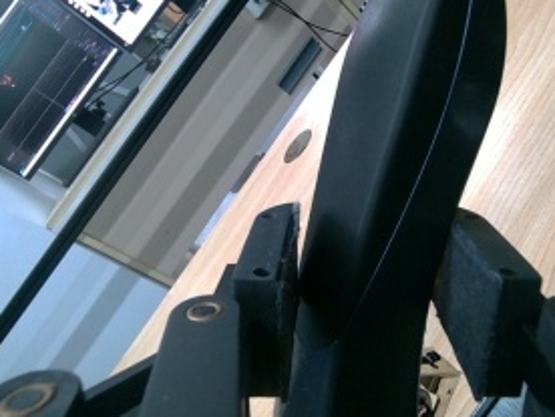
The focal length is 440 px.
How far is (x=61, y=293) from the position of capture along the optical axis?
1.44 m

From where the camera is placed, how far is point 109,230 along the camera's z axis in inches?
58.52

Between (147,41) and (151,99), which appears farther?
(147,41)

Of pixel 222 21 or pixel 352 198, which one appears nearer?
pixel 352 198

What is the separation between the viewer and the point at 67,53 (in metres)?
1.73

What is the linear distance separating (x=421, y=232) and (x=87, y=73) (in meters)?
1.92

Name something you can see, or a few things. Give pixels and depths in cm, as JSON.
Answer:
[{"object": "lit monitor", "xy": [23, 73], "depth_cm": 169.9}]

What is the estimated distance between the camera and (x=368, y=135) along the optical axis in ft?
0.27

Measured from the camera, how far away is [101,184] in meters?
1.15

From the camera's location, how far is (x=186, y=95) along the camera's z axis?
1.51 metres

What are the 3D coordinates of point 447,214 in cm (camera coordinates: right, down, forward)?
(3.2, 0.1, 8.0)

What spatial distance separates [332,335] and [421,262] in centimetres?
2.2

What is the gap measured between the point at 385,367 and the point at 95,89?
6.303ft

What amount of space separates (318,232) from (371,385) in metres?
0.03

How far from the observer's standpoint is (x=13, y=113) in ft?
5.62

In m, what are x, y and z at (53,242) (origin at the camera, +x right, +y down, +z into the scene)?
(-0.548, 0.085, 1.130)

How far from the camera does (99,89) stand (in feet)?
6.20

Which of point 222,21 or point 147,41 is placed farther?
point 147,41
